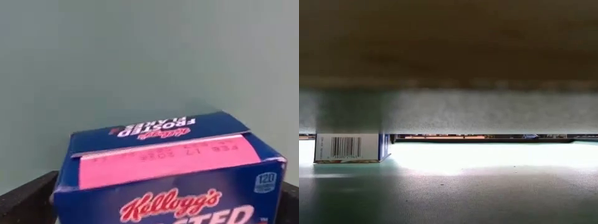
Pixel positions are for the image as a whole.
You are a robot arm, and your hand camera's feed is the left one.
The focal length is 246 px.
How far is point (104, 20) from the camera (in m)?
0.091
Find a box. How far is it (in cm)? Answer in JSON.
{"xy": [169, 220], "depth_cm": 7.9}
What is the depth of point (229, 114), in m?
0.107
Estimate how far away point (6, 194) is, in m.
0.079
